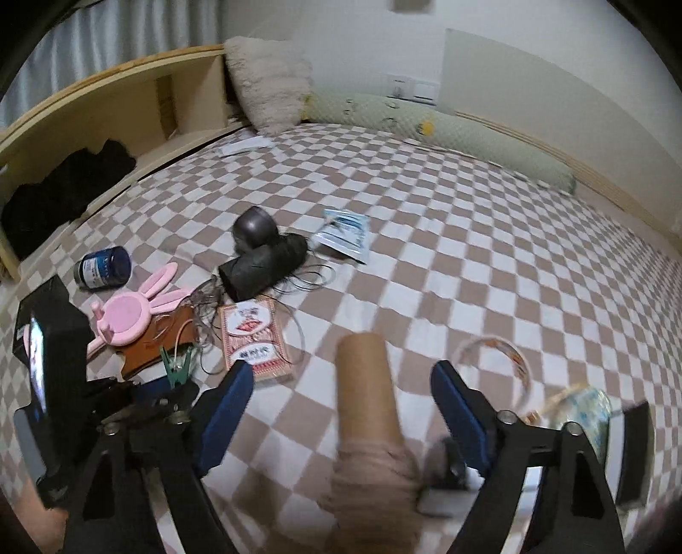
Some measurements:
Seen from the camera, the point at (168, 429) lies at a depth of six centimetres.
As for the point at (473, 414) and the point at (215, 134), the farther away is the point at (215, 134).
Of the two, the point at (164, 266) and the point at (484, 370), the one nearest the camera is the point at (484, 370).
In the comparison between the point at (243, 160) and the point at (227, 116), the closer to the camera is the point at (243, 160).
